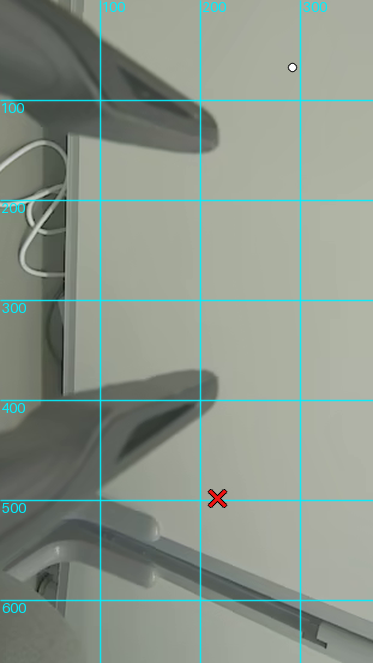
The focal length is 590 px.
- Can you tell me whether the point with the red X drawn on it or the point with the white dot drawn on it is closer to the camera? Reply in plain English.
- Should be the point with the white dot drawn on it.
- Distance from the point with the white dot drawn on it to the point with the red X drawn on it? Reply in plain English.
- Around 56 centimeters, point to point.
